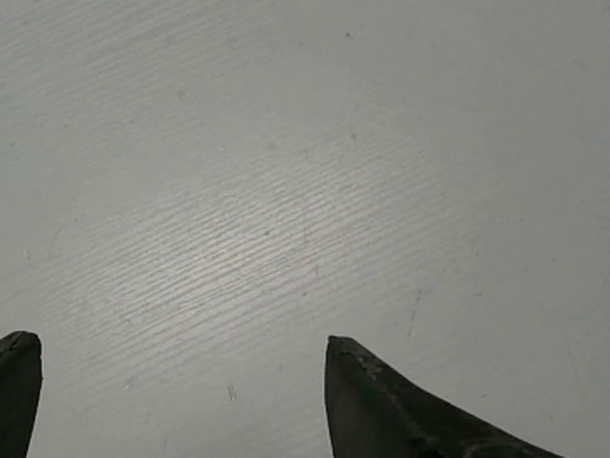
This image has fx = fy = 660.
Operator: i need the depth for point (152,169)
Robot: 32.7 cm
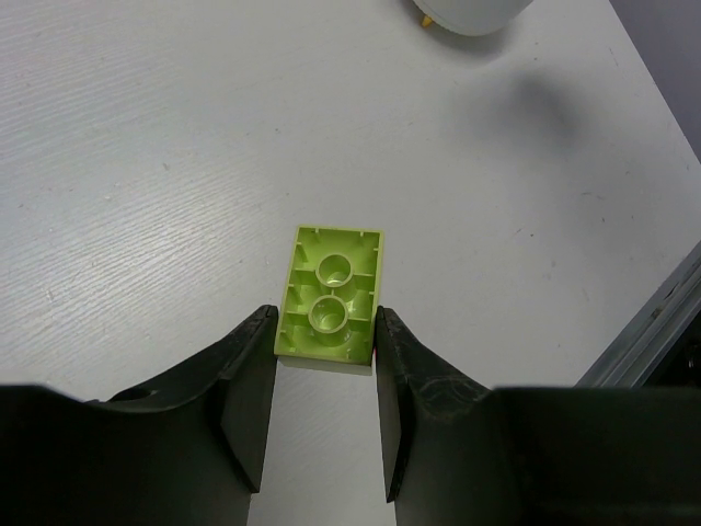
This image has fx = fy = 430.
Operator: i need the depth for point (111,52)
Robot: 30.5 cm
